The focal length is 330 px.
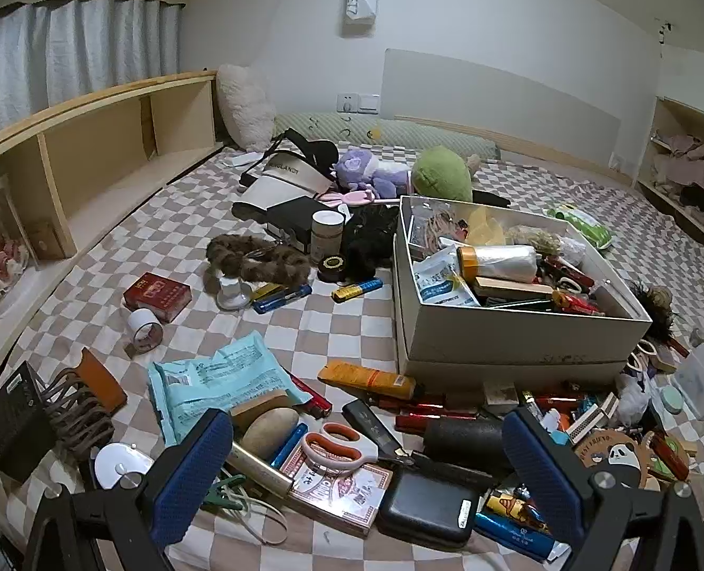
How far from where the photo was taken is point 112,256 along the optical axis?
474mm

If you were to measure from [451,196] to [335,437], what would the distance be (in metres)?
0.488

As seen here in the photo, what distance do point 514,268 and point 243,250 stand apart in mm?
396

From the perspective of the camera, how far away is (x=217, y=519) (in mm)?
191

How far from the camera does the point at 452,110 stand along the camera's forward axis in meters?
1.175

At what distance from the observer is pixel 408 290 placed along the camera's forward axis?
32.7cm

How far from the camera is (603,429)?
0.255 m

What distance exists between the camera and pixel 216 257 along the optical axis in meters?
0.414

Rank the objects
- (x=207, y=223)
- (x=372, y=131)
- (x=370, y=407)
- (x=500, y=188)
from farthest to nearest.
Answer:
1. (x=372, y=131)
2. (x=500, y=188)
3. (x=207, y=223)
4. (x=370, y=407)

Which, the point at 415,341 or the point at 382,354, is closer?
the point at 415,341

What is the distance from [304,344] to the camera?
38.1 centimetres

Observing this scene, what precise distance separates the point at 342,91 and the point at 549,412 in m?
1.310

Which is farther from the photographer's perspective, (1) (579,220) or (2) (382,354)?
(1) (579,220)

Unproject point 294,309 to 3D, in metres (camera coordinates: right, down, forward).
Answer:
(-0.078, 0.032, 0.431)

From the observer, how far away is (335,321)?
42.0 cm

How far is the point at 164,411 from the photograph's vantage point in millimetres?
253

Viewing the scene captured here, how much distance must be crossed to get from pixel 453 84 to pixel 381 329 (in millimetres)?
1188

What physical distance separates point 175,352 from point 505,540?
15.42 inches

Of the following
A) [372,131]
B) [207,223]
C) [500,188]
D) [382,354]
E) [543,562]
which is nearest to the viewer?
[543,562]

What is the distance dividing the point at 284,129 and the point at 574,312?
1.173 metres

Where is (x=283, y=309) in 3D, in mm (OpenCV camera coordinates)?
(-92, 32, 428)

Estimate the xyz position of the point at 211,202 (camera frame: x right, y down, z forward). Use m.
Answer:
(-0.314, -0.191, 0.666)
